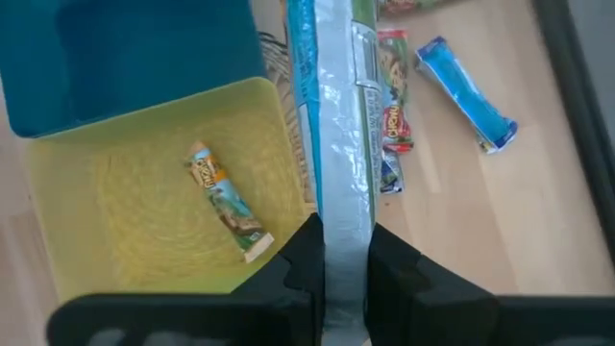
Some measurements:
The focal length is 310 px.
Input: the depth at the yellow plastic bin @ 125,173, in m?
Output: Approximately 0.360 m
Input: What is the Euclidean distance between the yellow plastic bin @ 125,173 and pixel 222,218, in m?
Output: Approximately 0.136 m
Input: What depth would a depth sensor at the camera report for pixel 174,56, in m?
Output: Approximately 0.356 m
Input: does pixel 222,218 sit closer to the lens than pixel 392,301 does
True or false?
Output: False
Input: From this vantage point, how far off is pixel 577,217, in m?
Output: Approximately 0.333 m
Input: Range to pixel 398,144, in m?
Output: Approximately 0.328 m
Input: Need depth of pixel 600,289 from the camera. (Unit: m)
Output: Approximately 0.333 m
